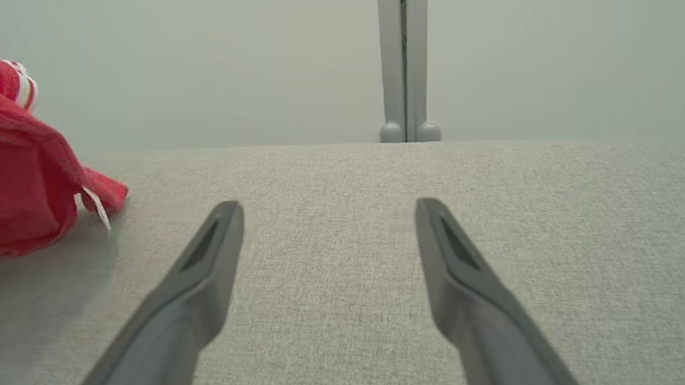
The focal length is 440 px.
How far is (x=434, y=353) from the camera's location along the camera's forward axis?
22.6cm

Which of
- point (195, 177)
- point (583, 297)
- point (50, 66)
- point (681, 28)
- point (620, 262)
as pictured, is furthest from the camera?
point (50, 66)

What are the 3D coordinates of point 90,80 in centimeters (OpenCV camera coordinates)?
(-51.1, -22.6, 84.2)

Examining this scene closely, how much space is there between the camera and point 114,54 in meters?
0.804

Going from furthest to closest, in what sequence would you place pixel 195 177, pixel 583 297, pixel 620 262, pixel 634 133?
pixel 634 133 → pixel 195 177 → pixel 620 262 → pixel 583 297

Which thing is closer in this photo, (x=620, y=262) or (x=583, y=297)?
(x=583, y=297)

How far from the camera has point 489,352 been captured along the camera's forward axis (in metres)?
0.073

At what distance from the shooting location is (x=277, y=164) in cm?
42.7

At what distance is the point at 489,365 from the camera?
0.072 m

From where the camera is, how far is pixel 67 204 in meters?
0.313

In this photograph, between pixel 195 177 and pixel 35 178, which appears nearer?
pixel 35 178

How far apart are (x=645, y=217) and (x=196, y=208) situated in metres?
0.332

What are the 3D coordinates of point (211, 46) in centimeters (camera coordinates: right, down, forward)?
(-23.9, -26.5, 77.0)

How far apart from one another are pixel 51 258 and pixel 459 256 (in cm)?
33.7

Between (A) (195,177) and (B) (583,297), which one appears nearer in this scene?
(B) (583,297)

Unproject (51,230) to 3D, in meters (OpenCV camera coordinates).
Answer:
(-0.223, 0.030, 0.318)

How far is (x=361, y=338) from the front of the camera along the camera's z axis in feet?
0.778

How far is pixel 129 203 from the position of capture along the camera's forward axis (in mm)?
382

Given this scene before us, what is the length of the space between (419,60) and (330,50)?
0.494 ft

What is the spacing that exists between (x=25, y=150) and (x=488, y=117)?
0.685m

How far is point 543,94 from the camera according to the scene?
28.71 inches

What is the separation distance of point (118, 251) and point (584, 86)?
2.339 feet
